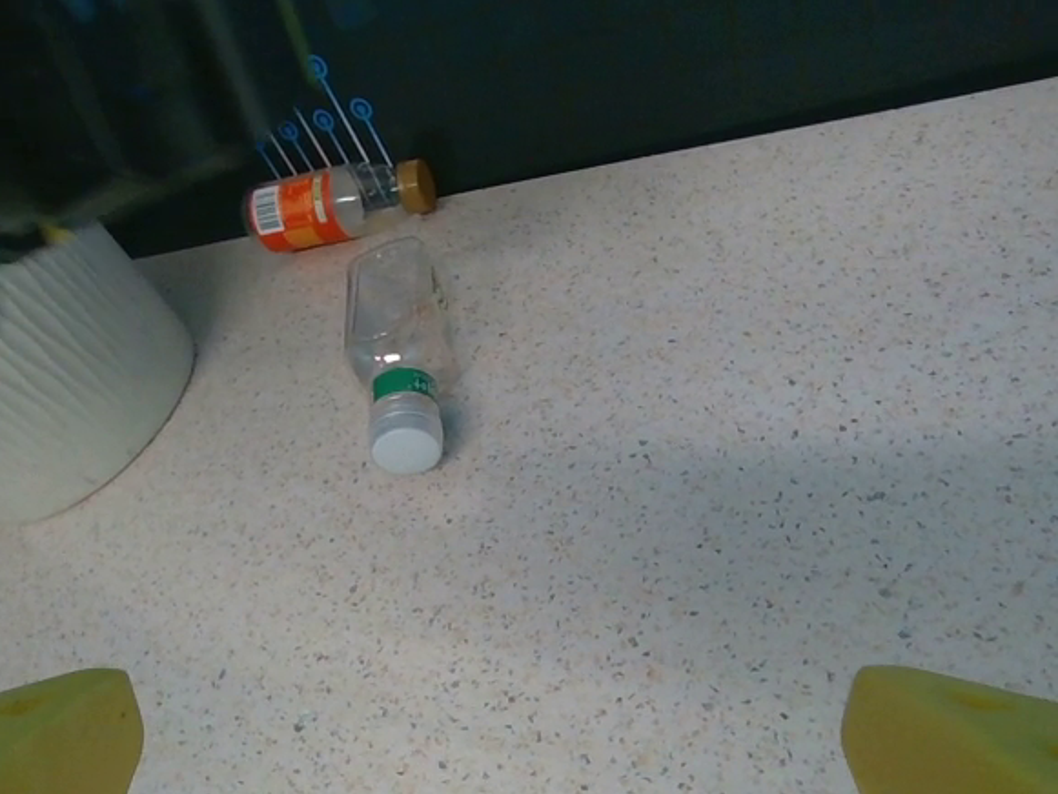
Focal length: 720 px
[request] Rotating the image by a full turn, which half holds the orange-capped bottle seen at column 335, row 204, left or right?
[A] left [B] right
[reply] A
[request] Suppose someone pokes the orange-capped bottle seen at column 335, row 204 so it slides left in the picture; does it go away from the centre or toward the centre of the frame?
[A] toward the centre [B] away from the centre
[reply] B
